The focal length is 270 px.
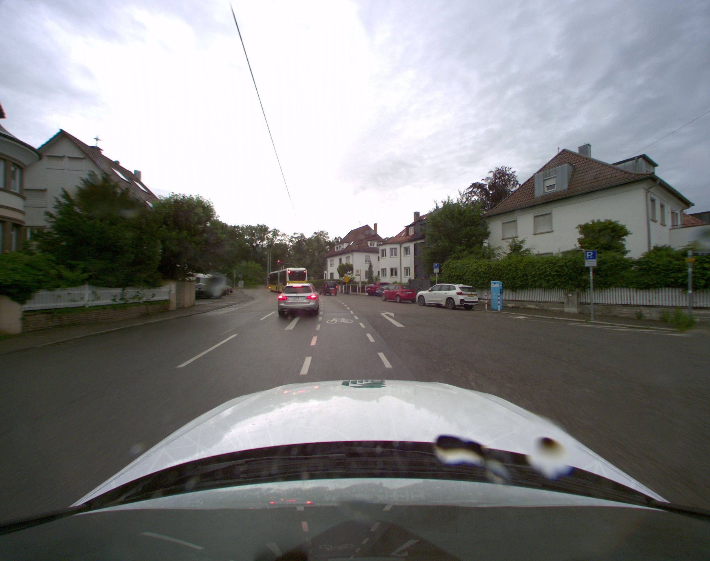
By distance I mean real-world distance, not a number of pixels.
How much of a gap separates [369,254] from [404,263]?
1263 centimetres

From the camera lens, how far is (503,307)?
16.5m

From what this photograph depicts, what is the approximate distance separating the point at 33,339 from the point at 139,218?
682cm

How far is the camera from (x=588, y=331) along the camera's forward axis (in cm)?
827

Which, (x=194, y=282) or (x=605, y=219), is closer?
(x=605, y=219)

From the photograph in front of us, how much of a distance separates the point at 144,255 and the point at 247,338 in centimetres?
963

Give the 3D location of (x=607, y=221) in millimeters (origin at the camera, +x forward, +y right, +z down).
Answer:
(13980, 13054, -3003)

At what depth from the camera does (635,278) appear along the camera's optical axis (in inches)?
492

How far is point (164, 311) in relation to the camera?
47.4 feet

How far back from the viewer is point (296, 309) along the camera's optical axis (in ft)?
36.7

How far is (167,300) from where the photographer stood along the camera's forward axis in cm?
1509

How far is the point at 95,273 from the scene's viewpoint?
12.0 metres

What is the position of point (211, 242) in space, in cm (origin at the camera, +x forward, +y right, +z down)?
(1846, -1029, -251)

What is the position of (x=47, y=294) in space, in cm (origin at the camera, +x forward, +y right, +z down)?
(952, -1119, 55)

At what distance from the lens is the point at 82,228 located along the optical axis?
430 inches

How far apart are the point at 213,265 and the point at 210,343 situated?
42.7 ft

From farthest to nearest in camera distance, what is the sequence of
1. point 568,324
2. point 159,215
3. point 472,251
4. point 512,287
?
point 472,251 > point 512,287 > point 159,215 > point 568,324

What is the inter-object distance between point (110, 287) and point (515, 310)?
66.6ft

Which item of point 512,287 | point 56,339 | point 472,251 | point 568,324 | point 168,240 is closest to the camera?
point 56,339

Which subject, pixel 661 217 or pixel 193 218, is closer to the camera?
pixel 193 218

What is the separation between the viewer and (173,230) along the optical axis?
15428 millimetres

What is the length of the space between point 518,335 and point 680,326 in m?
8.21

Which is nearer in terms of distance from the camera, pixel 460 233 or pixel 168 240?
pixel 168 240
